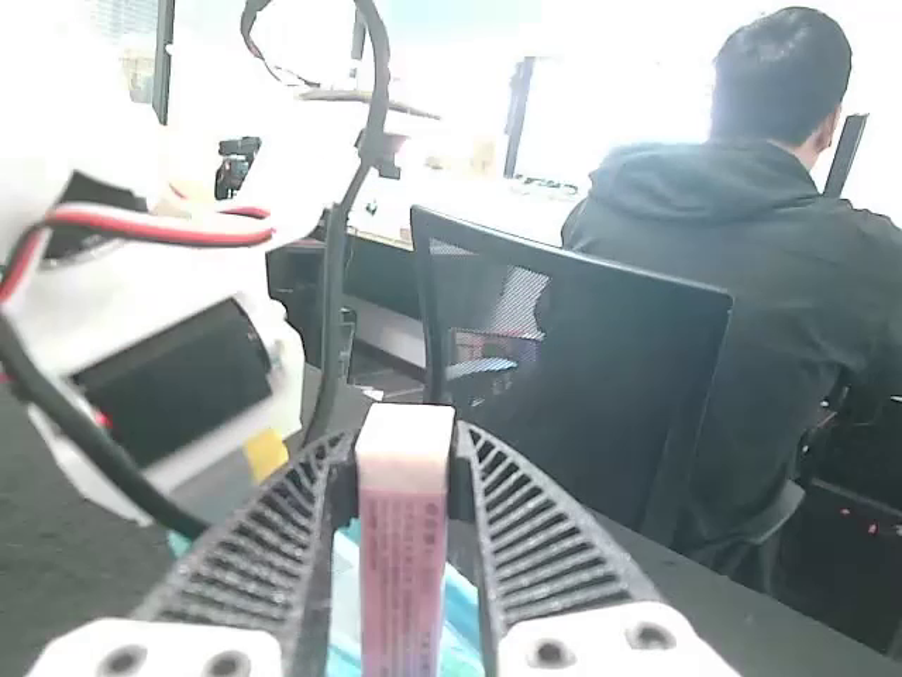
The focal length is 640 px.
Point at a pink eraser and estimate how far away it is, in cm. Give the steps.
Pixel: (402, 550)
Endpoints: (361, 538), (445, 543)
Size in the image = sqrt((445 - 361)^2 + (543 - 538)^2) = 84 px
Actual size: about 1.6 cm
Distance from the camera = focal length * actual size / size in the image = 640 * 1.6 / 84 = 12.2 cm
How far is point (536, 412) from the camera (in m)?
0.708
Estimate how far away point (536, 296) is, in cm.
69.7
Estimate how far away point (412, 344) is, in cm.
225.0
